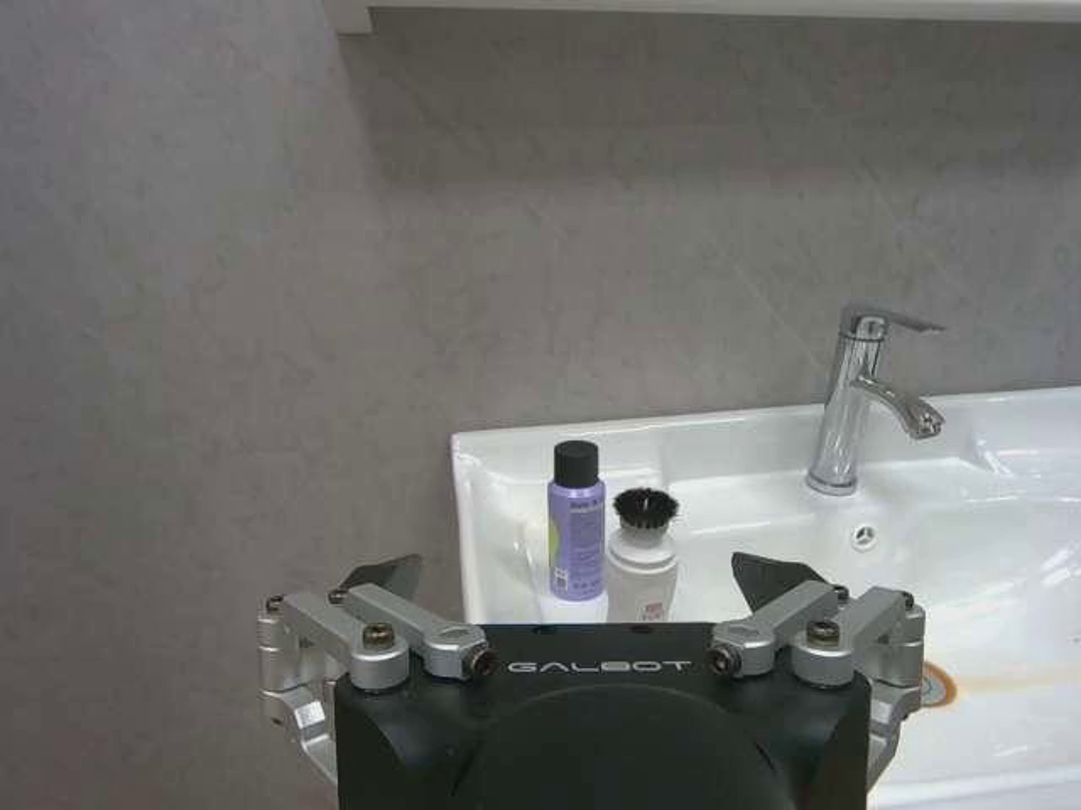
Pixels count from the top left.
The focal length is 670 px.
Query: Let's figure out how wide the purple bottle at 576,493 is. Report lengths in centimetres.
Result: around 4.1 centimetres
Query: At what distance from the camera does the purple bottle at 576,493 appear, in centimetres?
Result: around 49.4 centimetres
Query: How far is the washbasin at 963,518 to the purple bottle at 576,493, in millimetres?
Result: around 444 millimetres
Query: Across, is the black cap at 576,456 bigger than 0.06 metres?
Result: nope
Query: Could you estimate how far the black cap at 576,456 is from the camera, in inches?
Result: around 19.4 inches
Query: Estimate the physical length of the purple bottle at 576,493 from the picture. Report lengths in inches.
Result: around 5.0 inches
